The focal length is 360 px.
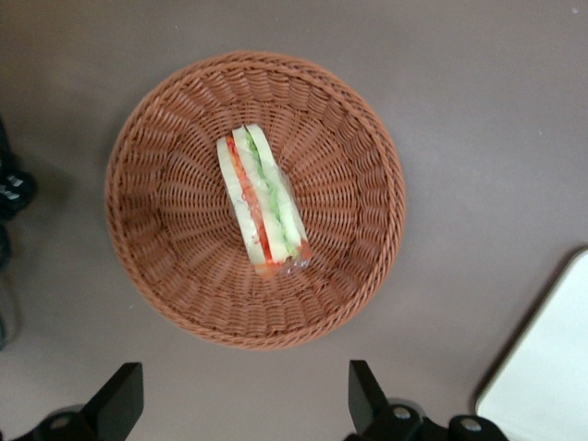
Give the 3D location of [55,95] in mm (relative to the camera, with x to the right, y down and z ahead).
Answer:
(-254, -133, 383)

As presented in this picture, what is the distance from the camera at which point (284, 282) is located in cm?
40.5

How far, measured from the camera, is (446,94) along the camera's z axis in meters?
0.379

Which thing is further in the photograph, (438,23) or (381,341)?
(381,341)

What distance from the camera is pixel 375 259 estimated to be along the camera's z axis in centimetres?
36.1

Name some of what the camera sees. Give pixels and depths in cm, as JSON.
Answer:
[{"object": "basket", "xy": [354, 275], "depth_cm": 38.0}, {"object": "sandwich", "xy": [263, 202], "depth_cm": 29.9}]

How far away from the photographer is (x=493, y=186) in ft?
1.305

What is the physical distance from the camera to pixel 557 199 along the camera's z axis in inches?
15.76

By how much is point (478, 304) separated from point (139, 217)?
1.315ft

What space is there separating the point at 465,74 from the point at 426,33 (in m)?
0.059

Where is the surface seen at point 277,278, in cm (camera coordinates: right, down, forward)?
(-1.8, 6.6, 40.4)

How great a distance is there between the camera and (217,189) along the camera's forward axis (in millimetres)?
384

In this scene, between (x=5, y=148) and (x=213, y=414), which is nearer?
(x=5, y=148)

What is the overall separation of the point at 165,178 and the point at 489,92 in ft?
1.173

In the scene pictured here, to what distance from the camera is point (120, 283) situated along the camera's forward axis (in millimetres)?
426

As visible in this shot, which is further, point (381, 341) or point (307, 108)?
point (381, 341)

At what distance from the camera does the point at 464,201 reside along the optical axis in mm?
402

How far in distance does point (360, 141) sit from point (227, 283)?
21.2 cm
